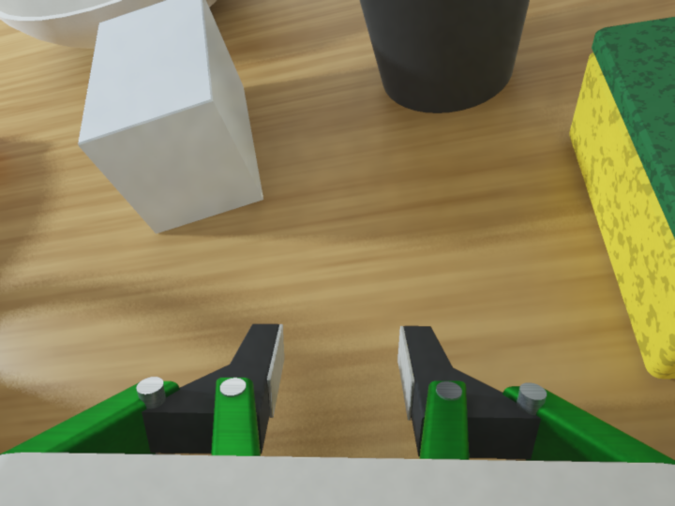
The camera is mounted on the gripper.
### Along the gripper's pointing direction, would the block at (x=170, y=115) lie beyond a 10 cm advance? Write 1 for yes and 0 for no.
0

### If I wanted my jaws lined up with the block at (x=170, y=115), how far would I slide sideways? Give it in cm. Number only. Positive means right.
-5.1

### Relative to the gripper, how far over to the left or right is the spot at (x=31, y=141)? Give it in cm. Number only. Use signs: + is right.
-15.5

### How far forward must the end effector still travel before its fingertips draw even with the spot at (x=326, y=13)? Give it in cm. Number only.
17.8

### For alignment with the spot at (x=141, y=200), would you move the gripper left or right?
left

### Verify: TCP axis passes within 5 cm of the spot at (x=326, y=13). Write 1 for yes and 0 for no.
0

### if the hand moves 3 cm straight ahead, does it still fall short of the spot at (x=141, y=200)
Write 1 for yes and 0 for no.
1

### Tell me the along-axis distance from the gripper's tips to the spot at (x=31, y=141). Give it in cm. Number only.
13.8

